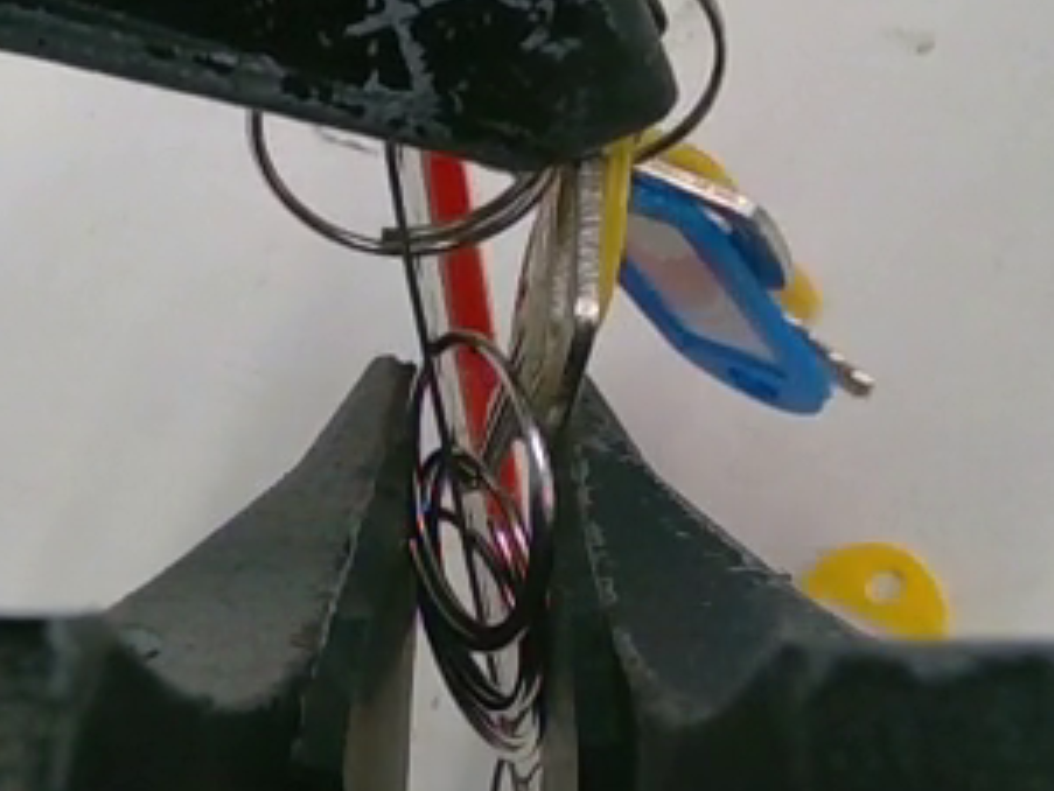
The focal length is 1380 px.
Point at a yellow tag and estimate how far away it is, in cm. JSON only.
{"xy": [873, 582], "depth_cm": 20.9}
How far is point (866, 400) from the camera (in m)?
0.223
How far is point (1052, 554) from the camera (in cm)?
19.8
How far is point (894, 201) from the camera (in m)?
0.237
